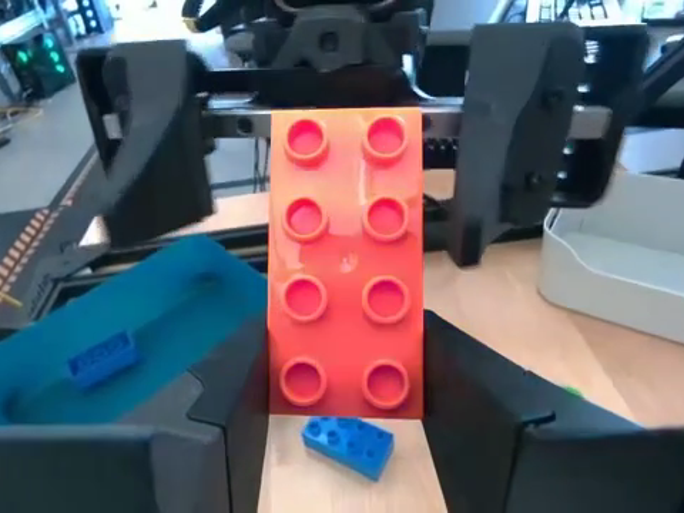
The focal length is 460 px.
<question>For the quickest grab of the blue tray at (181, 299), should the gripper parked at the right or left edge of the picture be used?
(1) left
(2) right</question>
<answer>(1)</answer>
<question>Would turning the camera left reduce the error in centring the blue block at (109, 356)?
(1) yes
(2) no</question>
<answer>(1)</answer>
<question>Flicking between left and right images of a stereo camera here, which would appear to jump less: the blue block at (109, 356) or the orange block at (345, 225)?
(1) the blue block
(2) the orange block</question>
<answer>(1)</answer>
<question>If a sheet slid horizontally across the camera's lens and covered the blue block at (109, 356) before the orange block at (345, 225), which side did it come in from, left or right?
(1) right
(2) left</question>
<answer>(2)</answer>
